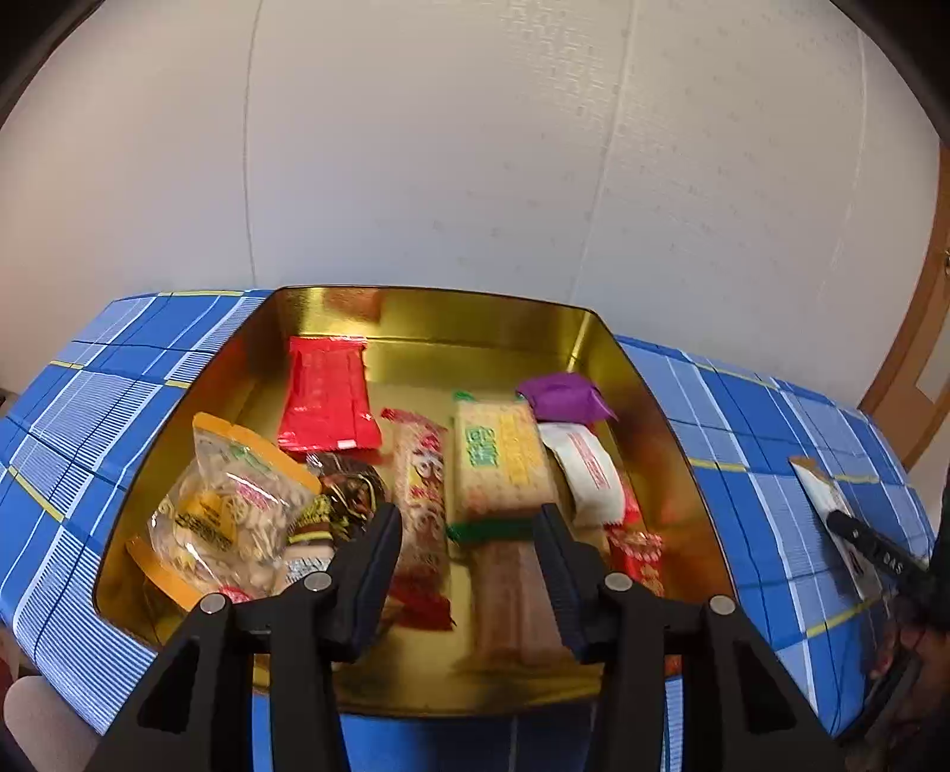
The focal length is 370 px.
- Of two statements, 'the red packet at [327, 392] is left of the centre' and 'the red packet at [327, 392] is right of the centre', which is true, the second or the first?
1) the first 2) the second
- 1)
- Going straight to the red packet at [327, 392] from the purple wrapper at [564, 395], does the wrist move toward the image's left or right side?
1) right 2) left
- 2)
